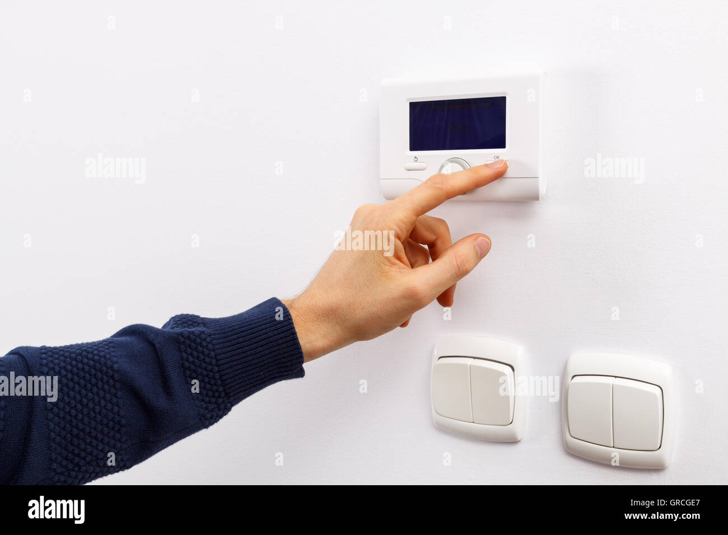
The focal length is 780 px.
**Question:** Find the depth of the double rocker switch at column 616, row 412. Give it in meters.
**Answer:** about 0.587 m

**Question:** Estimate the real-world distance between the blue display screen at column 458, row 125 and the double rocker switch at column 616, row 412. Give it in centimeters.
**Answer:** about 24.7 cm

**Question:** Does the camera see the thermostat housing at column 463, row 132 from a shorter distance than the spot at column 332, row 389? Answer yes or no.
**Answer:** yes

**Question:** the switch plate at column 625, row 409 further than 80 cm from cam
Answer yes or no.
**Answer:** no

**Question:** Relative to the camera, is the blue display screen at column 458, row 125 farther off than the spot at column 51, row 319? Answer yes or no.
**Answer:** no

